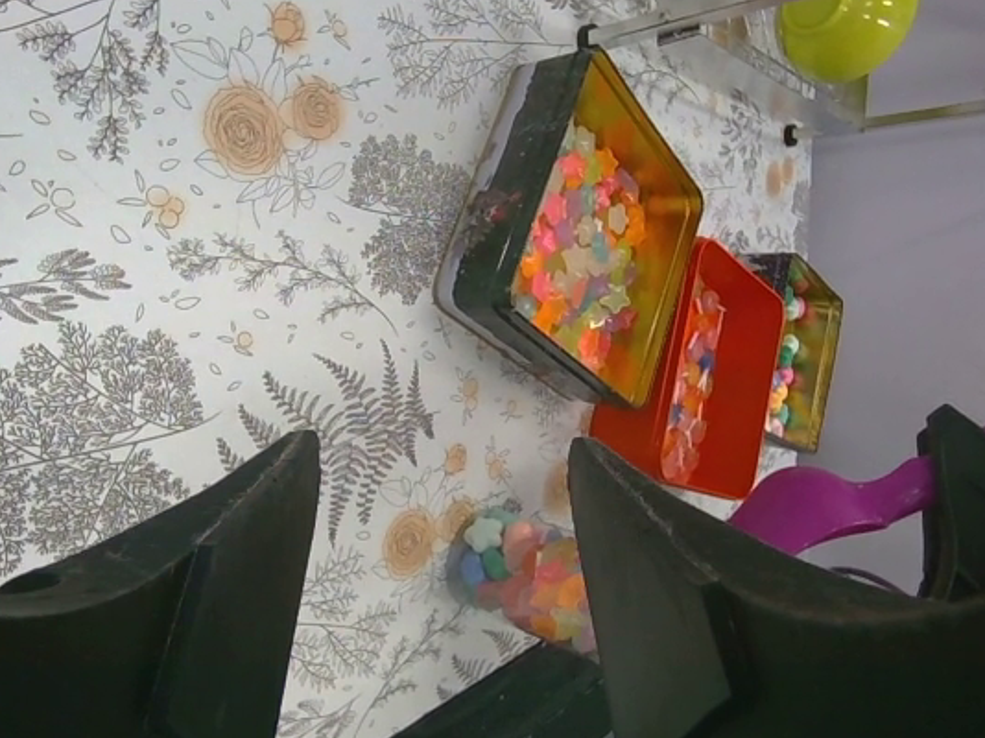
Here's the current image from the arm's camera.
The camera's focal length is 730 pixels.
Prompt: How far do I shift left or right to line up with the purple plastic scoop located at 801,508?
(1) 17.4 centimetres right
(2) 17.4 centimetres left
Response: 1

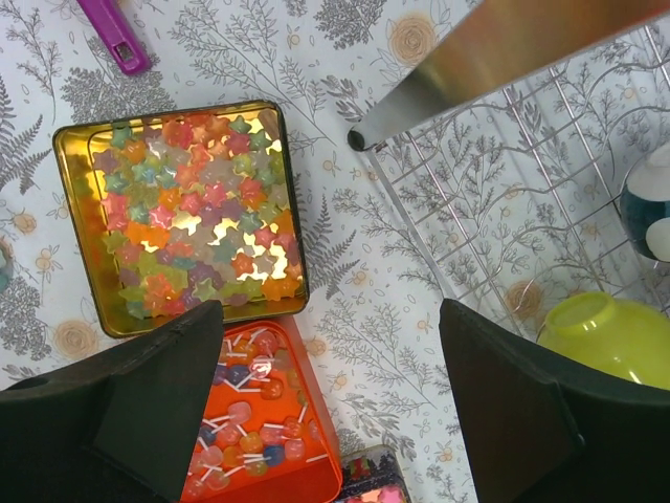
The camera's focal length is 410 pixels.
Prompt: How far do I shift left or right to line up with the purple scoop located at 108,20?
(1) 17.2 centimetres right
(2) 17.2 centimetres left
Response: 2

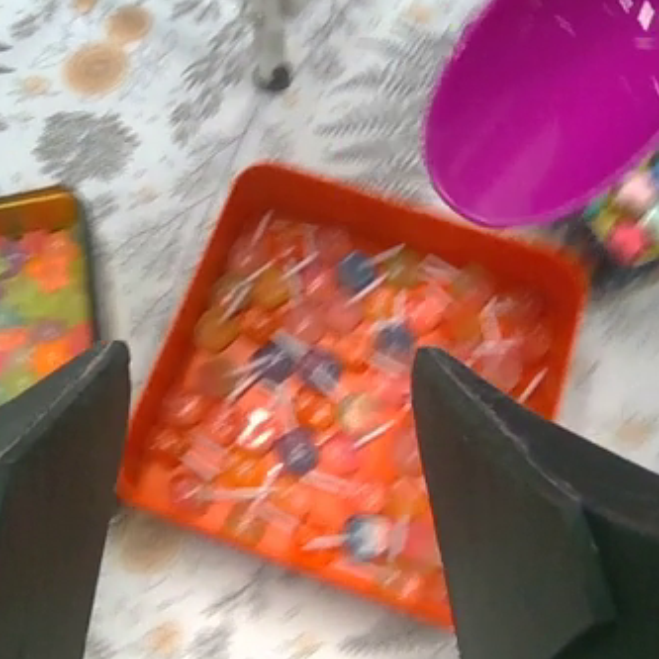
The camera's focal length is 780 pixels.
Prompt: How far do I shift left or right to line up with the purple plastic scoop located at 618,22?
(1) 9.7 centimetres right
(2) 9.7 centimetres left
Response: 1

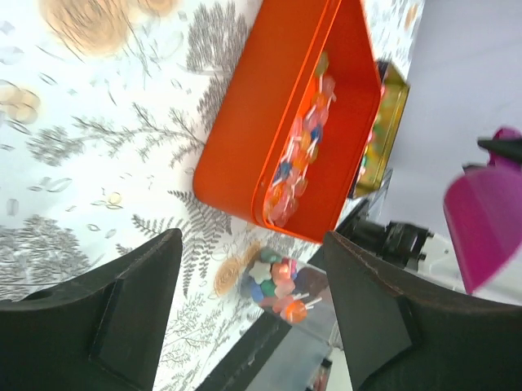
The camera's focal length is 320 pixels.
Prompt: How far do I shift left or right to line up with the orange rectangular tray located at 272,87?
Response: 1.3 centimetres right.

